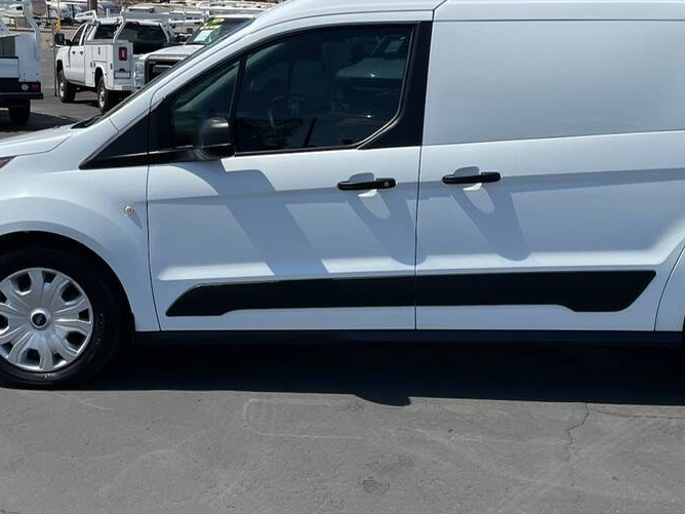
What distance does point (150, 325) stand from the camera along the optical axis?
552 centimetres

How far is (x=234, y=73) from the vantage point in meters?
5.33

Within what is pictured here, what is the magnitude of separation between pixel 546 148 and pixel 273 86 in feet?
4.58

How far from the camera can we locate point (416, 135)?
5.15 metres

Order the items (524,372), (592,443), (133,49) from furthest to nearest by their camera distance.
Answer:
(133,49) → (524,372) → (592,443)

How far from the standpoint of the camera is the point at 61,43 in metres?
24.6

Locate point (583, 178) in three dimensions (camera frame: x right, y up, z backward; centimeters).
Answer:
(118, 38, -505)

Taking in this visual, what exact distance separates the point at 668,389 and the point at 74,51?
19.4 meters

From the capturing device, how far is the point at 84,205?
542 centimetres

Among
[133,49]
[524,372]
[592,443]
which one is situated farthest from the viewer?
[133,49]

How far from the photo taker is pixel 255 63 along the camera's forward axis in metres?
5.31

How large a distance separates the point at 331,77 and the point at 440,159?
0.69 m

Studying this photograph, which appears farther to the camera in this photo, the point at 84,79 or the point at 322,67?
the point at 84,79

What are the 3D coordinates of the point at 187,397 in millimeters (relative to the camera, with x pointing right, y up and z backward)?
(-782, -709, -5552)

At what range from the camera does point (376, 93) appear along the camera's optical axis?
206 inches

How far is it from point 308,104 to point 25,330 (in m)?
1.86

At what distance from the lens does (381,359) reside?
614cm

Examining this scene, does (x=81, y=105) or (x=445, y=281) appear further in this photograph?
(x=81, y=105)

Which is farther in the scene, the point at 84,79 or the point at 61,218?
the point at 84,79

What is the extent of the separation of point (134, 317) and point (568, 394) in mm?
2277

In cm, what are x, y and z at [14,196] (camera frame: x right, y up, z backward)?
(-163, 31, -545)

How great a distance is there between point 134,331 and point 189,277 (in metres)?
0.44

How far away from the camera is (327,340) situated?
542cm
